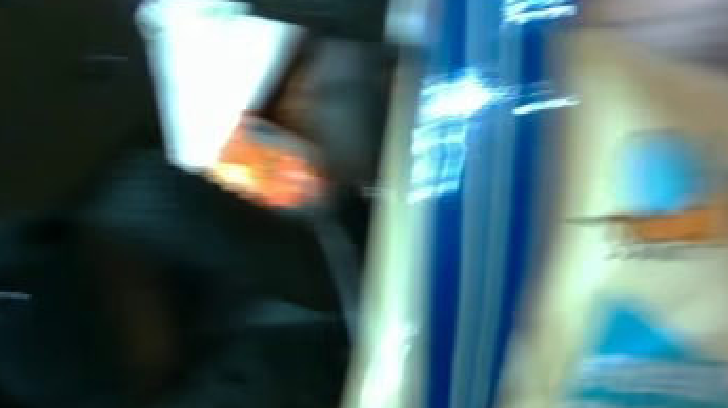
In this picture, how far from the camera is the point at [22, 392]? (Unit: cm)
About 10.1 cm.
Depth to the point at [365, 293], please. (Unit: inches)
The point at [365, 293] sits about 6.3 in away.
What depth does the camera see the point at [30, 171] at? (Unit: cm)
8.4 cm, roughly.
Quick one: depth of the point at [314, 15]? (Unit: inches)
Around 7.9 in.
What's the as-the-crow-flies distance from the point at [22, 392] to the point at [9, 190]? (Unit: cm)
Straight line: 3.9 cm.
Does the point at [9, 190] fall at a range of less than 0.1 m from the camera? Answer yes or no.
yes
